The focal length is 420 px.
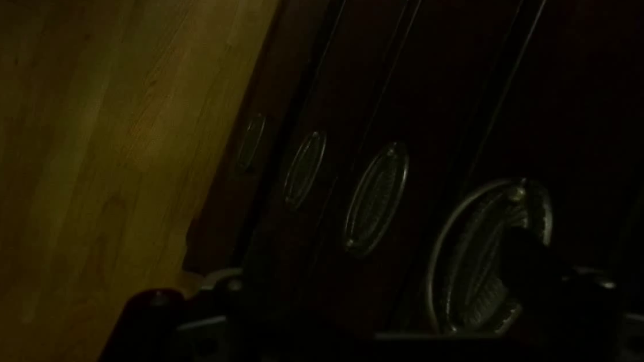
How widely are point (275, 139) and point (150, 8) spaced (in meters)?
0.41

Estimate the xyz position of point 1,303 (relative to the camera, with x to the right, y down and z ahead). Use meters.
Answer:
(-0.620, 0.237, 0.799)

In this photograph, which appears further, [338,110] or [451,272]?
[338,110]

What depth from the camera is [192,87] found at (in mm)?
849

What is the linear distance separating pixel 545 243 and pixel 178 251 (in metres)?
0.83

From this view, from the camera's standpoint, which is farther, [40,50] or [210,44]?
[210,44]

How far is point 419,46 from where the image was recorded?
375 mm

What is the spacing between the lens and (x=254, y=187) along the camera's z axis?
0.60 meters

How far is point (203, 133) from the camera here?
0.88 metres

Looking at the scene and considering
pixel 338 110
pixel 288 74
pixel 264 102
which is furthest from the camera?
pixel 264 102

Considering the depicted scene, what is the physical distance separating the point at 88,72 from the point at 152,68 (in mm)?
111

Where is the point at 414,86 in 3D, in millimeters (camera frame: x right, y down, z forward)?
(79, -81, 365)

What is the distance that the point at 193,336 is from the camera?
10.1 cm

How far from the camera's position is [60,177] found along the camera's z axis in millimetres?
791

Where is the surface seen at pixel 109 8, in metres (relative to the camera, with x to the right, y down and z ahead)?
(-0.382, -0.310, 0.757)

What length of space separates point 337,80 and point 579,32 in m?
0.29

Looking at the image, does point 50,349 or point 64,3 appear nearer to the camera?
point 64,3

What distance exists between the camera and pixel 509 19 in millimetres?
292

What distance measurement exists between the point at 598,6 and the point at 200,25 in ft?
2.42

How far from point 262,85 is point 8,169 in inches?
19.24

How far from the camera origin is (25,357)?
0.84 meters

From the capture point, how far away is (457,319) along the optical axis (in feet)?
0.81

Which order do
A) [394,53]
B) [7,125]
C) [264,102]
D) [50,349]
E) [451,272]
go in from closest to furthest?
1. [451,272]
2. [394,53]
3. [264,102]
4. [7,125]
5. [50,349]
